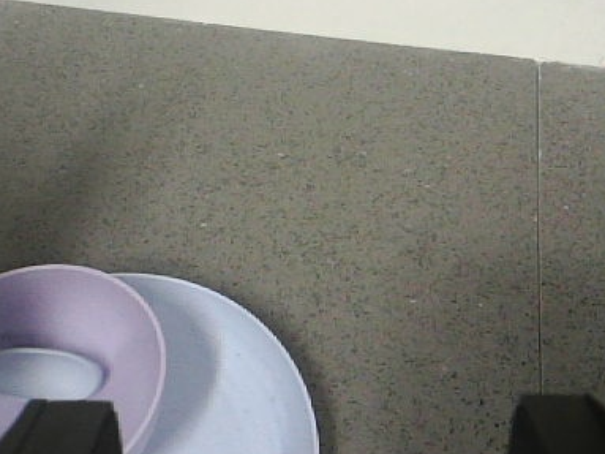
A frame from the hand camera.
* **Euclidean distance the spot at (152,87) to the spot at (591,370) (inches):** 15
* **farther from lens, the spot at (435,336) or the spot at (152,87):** spot at (152,87)
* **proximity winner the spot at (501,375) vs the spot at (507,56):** spot at (501,375)
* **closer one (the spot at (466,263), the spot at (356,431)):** spot at (356,431)
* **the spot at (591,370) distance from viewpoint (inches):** 17
